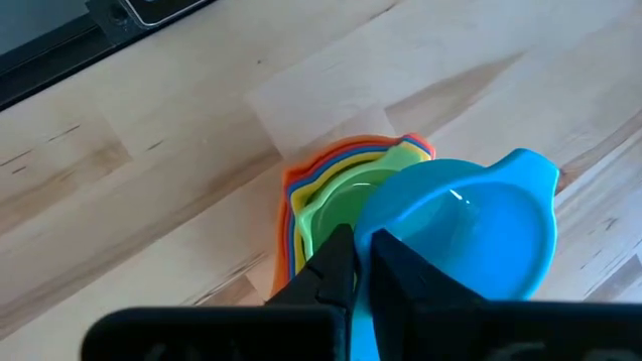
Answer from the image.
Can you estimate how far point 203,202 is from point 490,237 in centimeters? 14.7 cm.
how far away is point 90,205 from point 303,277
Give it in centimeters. 16.0 cm.
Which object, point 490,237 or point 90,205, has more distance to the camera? Point 90,205.
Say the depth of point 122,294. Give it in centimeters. 18.0 cm.
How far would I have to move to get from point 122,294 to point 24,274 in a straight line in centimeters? 4.7 cm.
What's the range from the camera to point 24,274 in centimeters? 16.9 cm.
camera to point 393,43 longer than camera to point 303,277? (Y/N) Y.
